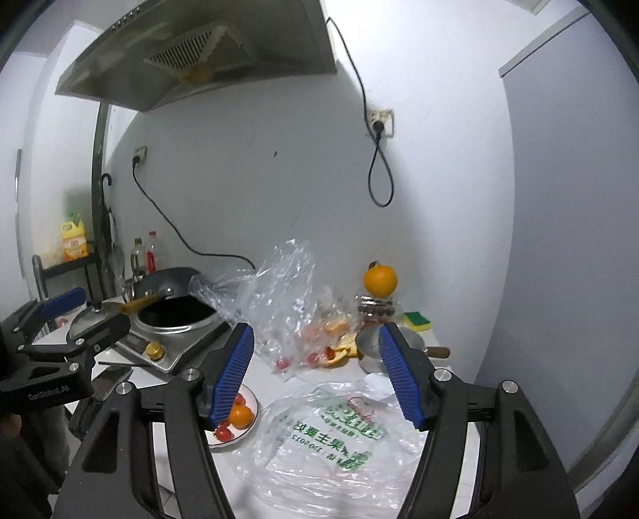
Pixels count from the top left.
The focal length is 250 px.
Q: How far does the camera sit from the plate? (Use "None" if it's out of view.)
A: 0.406 m
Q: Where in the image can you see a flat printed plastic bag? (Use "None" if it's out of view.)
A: column 332, row 439
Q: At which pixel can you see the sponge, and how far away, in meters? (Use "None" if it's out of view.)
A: column 417, row 320, 0.722 m
